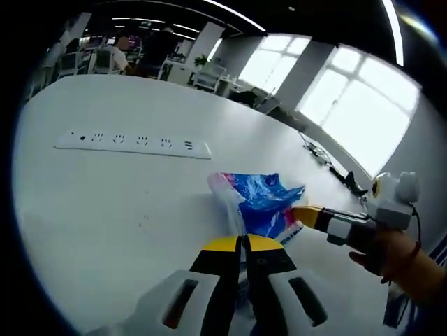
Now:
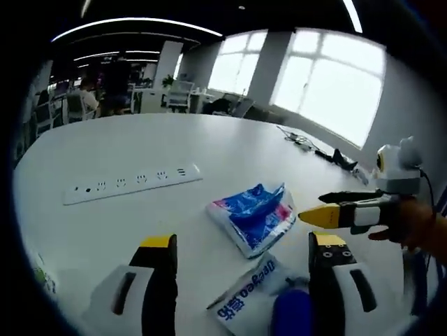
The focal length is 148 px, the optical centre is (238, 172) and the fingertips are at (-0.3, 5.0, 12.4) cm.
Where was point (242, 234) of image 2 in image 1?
[242, 229]
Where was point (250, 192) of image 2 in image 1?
[263, 179]
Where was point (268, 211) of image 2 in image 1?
[278, 209]
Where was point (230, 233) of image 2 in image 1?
[230, 224]
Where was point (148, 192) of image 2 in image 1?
[146, 156]
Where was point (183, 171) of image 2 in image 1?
[190, 144]
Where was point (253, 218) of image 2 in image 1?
[259, 214]
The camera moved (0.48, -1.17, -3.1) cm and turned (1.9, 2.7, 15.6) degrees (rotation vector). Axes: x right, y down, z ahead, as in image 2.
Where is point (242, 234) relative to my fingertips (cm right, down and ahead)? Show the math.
Same point in image 1: (242, 229)
Lens distortion: small
Without the rotation = (242, 229) rotated by (-1.9, -2.7, -15.6) degrees = (251, 232)
Shift in x = 251 − 242 = 9 px, too small to triangulate
Depth ≈ 16.3 cm
Right of the camera ≈ 0.5 cm
Down from the camera ≈ 7.2 cm
From the fingertips = (right, down, depth) − fingertips = (0.5, 7.2, 16.3) − (-0.3, 5.0, 12.4) = (0.8, 2.2, 3.9) cm
Is that point where the fingertips would close? no
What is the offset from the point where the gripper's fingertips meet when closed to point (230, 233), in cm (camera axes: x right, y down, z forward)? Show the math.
Same point in image 1: (230, 224)
Lens distortion: small
Without the rotation = (230, 224) rotated by (-1.9, -2.7, -15.6) degrees = (238, 231)
Shift in x = 238 − 230 = 8 px, too small to triangulate
Depth ≈ 18.0 cm
Right of the camera ≈ -1.0 cm
Down from the camera ≈ 7.8 cm
From the fingertips = (right, down, depth) − fingertips = (-1.0, 7.8, 18.0) − (-0.3, 5.0, 12.4) = (-0.7, 2.8, 5.6) cm
Is that point where the fingertips would close? no
